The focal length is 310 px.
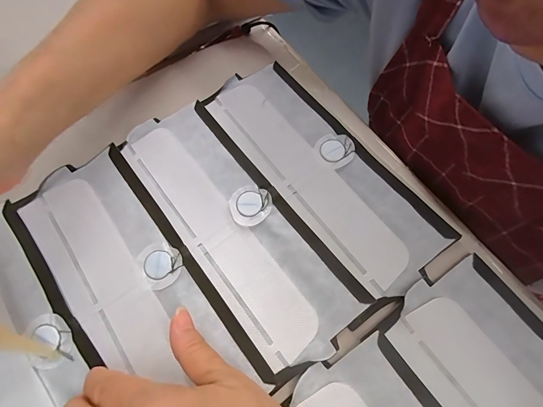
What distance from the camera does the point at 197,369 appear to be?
174mm

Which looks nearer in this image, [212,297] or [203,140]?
[212,297]

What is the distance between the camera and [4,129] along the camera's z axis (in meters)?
0.174

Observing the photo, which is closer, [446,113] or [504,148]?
[504,148]

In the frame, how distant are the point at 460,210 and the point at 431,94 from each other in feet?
0.341

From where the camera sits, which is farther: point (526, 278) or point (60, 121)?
point (526, 278)

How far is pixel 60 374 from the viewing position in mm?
211

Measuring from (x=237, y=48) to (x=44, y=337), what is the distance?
31.4 centimetres

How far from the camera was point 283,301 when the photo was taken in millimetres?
226

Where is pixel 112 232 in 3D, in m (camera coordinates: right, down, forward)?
(-0.129, 0.023, 0.250)

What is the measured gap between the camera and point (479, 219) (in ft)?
0.843

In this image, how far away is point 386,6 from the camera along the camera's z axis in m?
0.239

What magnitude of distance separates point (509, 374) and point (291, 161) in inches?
8.40

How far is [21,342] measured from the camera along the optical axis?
0.192 m

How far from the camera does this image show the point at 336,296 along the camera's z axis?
22.4 cm

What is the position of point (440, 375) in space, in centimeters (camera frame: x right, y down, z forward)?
(11.2, 11.4, 20.4)

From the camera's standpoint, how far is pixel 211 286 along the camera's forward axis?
9.12 inches

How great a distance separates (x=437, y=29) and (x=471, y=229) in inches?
6.45

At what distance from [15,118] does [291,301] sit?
209 mm

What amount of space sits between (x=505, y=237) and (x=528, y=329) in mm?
69

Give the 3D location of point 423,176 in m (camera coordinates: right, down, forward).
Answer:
(0.142, -0.026, 0.288)
